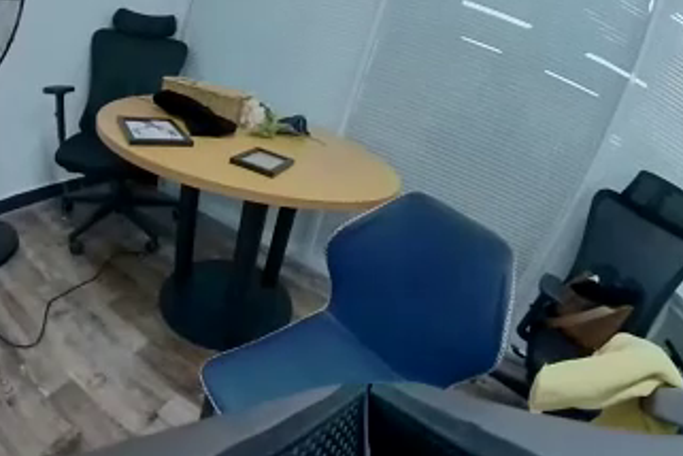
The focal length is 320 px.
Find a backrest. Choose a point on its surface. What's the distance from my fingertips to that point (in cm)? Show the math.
Where the fingertips would meet: at (379, 377), depth ≈ 11.0 cm
Backrest: at (422, 282), depth ≈ 66.8 cm
Forward = object depth − fingertip depth = 66.8 − 11.0 = 55.8 cm
Right of the fingertips ≈ 13.0 cm
Down from the fingertips ≈ 5.8 cm
Total distance = √(forward² + right² + down²) = √(55.8² + 13.0² + 5.8²) = 57.6 cm
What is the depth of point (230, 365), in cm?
58.4
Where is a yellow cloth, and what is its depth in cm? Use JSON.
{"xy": [628, 367], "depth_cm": 20.2}
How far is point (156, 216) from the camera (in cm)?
158.9
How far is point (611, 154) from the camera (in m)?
1.061
